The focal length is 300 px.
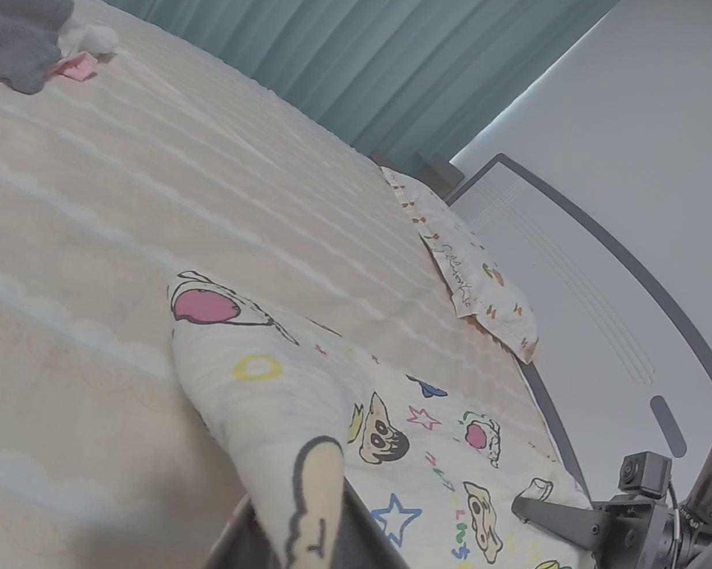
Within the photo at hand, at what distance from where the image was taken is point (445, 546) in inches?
3.91

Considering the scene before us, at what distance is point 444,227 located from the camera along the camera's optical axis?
825mm

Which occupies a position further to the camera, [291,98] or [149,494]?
[291,98]

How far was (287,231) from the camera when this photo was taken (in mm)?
325

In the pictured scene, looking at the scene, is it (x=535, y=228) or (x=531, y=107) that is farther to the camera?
(x=531, y=107)

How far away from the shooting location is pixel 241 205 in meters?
0.294

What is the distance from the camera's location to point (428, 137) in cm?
161.3

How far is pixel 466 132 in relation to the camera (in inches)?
62.03

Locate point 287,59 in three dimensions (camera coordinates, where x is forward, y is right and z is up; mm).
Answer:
(1177, -267, 1036)

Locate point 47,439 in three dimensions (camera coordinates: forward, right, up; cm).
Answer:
(6.9, -12.0, -6.0)

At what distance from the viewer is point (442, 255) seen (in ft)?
2.380

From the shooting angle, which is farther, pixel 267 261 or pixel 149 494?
pixel 267 261

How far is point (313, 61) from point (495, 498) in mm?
1586

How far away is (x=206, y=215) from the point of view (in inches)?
9.53

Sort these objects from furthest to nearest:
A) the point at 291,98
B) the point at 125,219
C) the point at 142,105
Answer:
the point at 291,98 → the point at 142,105 → the point at 125,219

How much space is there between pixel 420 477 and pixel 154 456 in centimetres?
12.5

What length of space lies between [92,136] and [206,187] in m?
0.124

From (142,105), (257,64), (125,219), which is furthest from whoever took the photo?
(257,64)

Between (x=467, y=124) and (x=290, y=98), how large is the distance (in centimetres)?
95.0

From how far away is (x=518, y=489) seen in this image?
0.157 meters

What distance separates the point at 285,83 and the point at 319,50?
0.218 metres

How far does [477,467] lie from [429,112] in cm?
173.8

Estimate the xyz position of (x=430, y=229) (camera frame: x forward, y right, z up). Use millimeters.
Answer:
(834, 207, 153)
